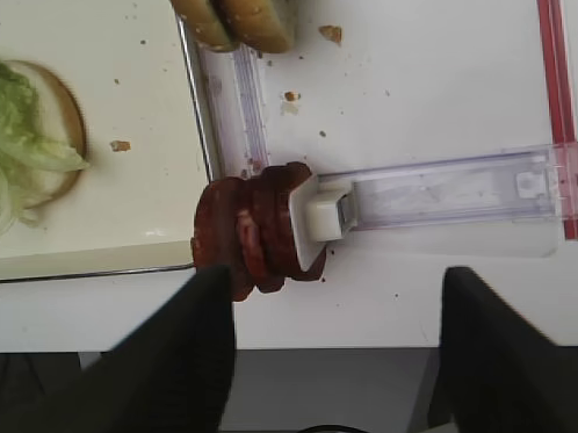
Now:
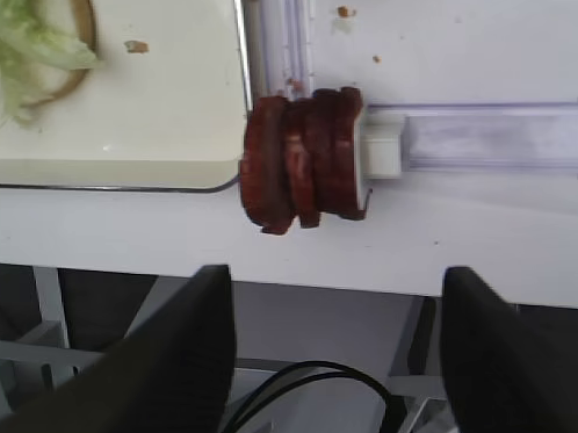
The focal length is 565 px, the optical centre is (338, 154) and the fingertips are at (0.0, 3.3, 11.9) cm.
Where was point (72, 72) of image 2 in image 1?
[66, 174]
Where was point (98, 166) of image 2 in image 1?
[96, 254]
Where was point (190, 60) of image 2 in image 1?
[165, 152]
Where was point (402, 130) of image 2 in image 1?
[344, 195]
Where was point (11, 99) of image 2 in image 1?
[16, 203]
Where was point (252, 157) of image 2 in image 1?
[201, 234]
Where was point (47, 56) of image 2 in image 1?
[43, 162]
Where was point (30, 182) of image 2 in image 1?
[36, 275]
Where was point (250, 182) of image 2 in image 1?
[201, 257]
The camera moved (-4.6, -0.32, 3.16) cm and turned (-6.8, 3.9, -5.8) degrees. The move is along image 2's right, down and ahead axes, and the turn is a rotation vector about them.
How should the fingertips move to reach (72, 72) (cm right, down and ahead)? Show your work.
Same point in image 1: (66, 174)
Lens distortion: small
Corrected for the turn = (66, 174) rotated by (6.8, -3.9, 5.8) degrees = (18, 76)
Shift in x = 18 - 72 = -54 px
Pixels from centre = 18 - 338 = -320 px
Depth = (focal length · move right - pixels from centre · move ahead) / shift = (565 · (-4.6) - (-320) · 3.16) / (-54) = (-2599 - (-1011.2)) / (-54) = -1587.8 / (-54) = 29.4 cm
Right of the camera ≈ -13.7 cm
Down from the camera ≈ -4.2 cm
Offset = (right, down, depth) - fingertips = (-13.7, -4.2, 29.4) - (0.0, 3.3, 11.9) = (-13.7, -7.5, 17.5) cm
Between the fingers? no
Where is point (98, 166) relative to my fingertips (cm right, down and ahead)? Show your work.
Same point in image 1: (96, 254)
Lens distortion: small
Corrected for the turn = (96, 254) rotated by (6.8, -3.9, 5.8) degrees = (46, 161)
Shift in x = 46 - 98 = -52 px
Pixels from centre = 46 - 338 = -292 px
Depth = (focal length · move right - pixels from centre · move ahead) / shift = (565 · (-4.6) - (-292) · 3.16) / (-52) = (-2599 - (-922.72)) / (-52) = -1676.28 / (-52) = 32.2 cm
Right of the camera = (x - centre x) · depth / focal length = (98 - 338) · 32.2 / 565 = -13.7 cm
Down from the camera = (y - centre y) · depth / focal length = (166 - 154) · 32.2 / 565 = 0.7 cm
Offset = (right, down, depth) - fingertips = (-13.7, 0.7, 32.2) - (0.0, 3.3, 11.9) = (-13.7, -2.6, 20.3) cm
Between the fingers? no
